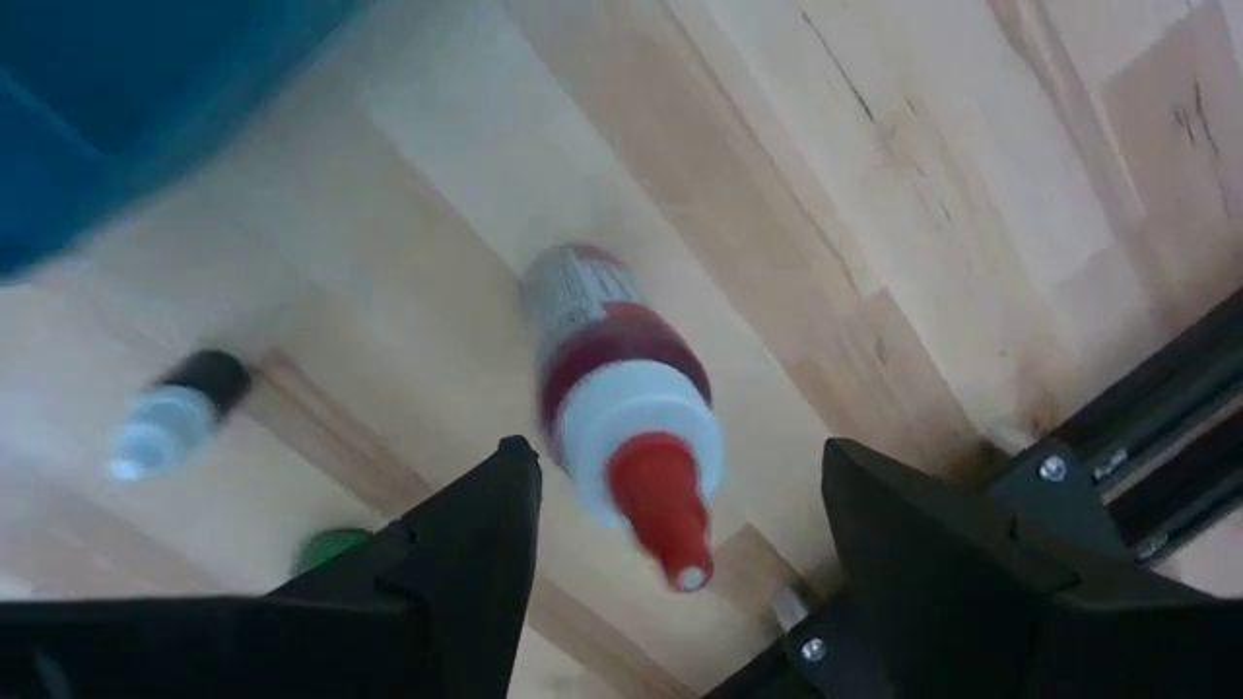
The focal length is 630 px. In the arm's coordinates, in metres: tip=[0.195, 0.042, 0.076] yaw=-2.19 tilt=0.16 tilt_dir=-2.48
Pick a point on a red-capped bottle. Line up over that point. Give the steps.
Red-capped bottle: pixel (620, 420)
Spot straight below the gripper: (684, 460)
Gap right in the picture ≈ -0.011 m
Gap up in the picture ≈ 0.009 m
Picture right, in the arm's axes = (cos(yaw), sin(yaw)) = (cos(-2.19), sin(-2.19)) = (-0.580, -0.814)
Picture up, in the arm's axes = (-sin(yaw), cos(yaw)) = (0.814, -0.580)
Move = gap right × picture right + gap up × picture up = -0.011 × (-0.580, -0.814) + 0.009 × (0.814, -0.580) = (0.014, 0.004) m
New position = tip + move = (0.195, 0.042) + (0.014, 0.004) = (0.209, 0.046) m
Length of the move = √(0.014² + 0.004²) = 0.015 m
Lined up to begin with (within 0.02 m)? 0.015 < 0.02, so yes
